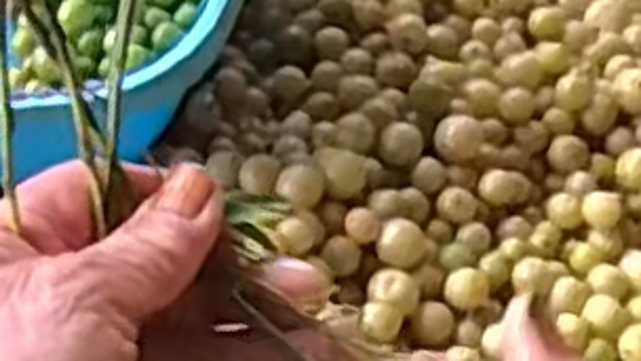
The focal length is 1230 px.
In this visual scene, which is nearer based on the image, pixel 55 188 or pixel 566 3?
pixel 55 188

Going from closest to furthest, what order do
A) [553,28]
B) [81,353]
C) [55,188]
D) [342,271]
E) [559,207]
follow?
[81,353] < [55,188] < [342,271] < [559,207] < [553,28]

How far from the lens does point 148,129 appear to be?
489mm

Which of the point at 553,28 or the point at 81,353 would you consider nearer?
the point at 81,353

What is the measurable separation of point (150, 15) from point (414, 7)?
0.388 ft

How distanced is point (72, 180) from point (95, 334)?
59 mm

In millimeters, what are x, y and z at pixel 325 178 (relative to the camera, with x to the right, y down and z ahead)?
(2, -1, 471)

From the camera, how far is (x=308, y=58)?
539mm

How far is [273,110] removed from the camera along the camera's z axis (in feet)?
1.725

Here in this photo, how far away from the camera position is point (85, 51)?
1.672 ft

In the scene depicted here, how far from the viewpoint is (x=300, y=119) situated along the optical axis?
514mm

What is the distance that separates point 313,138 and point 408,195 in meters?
0.046

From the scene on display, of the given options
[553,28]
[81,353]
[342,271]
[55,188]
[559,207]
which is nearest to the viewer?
[81,353]

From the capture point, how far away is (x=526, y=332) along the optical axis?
273 mm

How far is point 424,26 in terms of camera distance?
546mm

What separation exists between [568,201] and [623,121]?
5.6cm

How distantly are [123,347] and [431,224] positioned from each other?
0.246 metres

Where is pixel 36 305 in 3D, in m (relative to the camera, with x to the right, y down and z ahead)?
(-0.058, 0.025, 0.250)

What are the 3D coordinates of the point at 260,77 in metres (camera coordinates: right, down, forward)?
(-0.026, -0.045, 0.531)

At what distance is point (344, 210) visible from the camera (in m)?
0.477

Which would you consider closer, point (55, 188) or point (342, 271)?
point (55, 188)

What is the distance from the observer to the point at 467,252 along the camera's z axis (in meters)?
0.485

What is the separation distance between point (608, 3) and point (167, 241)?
13.96 inches
